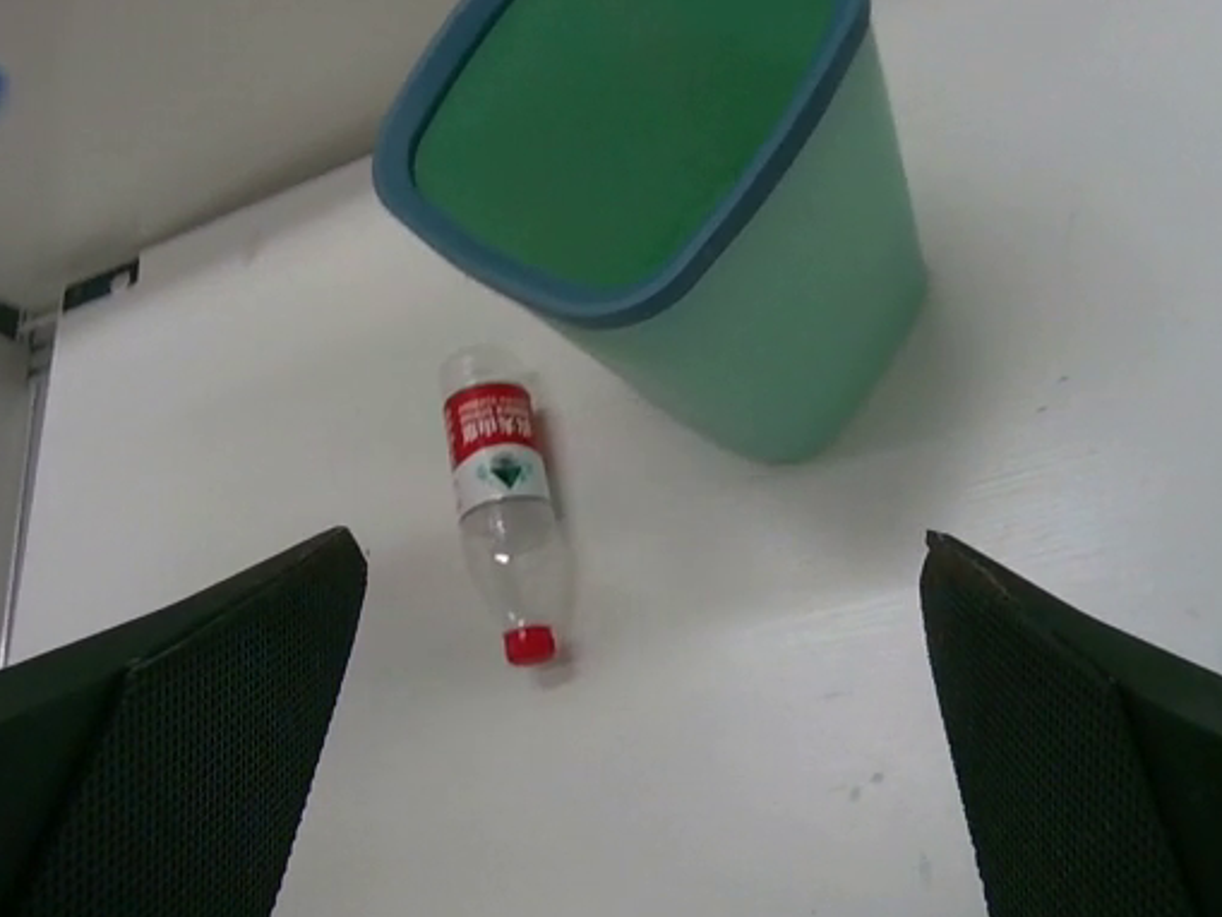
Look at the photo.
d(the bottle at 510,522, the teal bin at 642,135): 25.8 cm
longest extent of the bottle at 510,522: 22.8 cm
